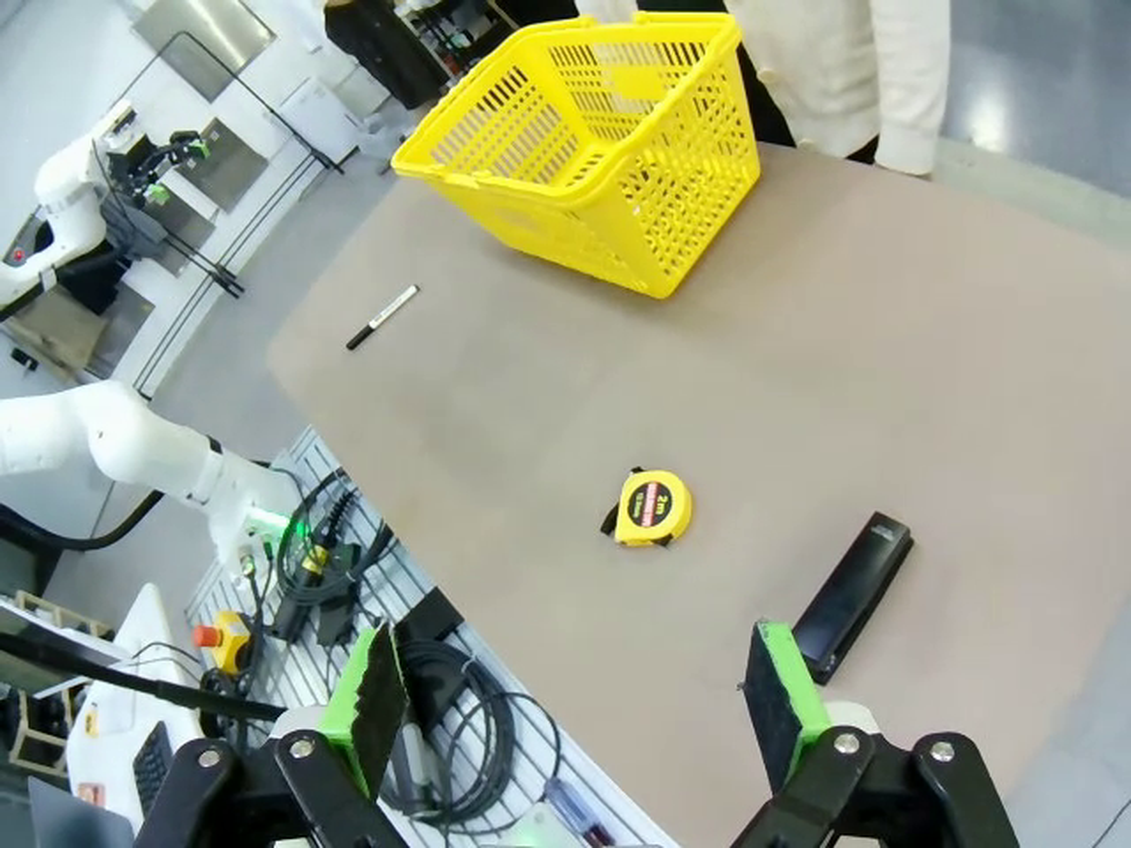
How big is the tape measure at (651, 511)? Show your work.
Real size ≈ 6.3 cm
Edges: (634, 545), (671, 474)
Size in the image = √((671 - 634)² + (545 - 474)²) = 80 px
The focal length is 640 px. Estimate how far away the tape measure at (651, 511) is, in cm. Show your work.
Depth = focal length × real size / size in the image = 640 × 6.3 / 80 = 50.4 cm
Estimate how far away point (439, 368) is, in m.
0.760
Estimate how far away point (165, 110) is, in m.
3.213
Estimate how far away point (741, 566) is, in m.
0.463
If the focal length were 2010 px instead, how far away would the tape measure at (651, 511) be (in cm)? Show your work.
Depth = focal length × real size / size in the image = 2010 × 6.3 / 80 = 158.3 cm
